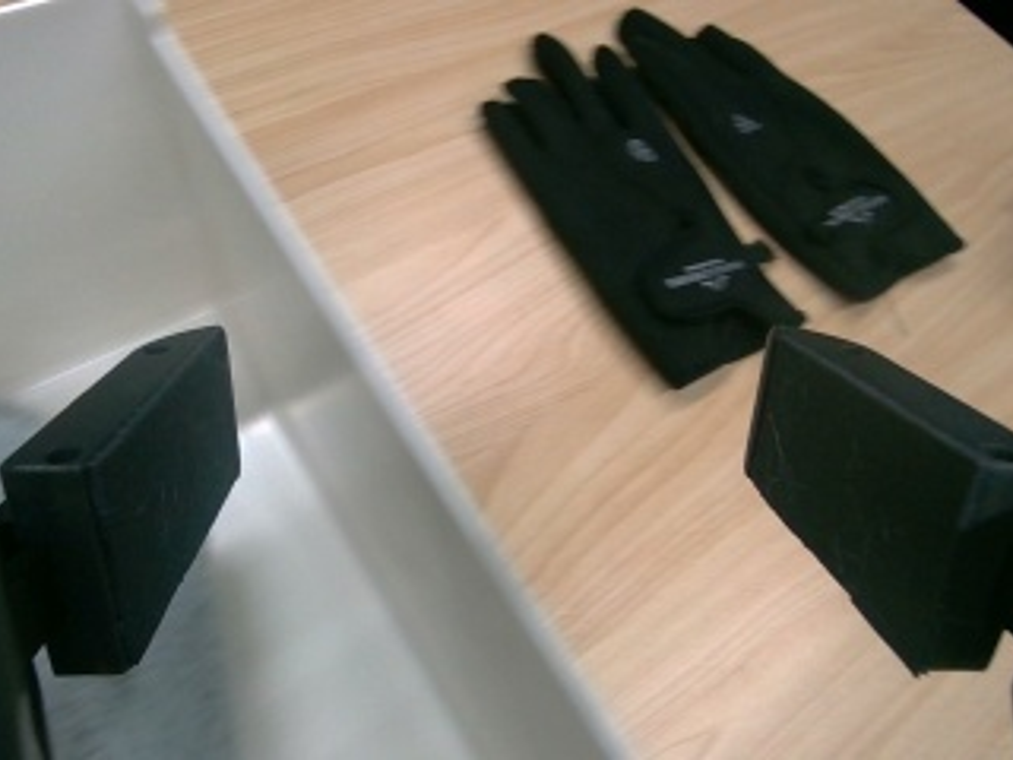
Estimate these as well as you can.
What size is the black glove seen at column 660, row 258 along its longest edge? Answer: around 0.178m
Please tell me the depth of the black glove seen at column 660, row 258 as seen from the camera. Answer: around 0.321m
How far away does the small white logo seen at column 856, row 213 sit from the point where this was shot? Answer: around 0.360m
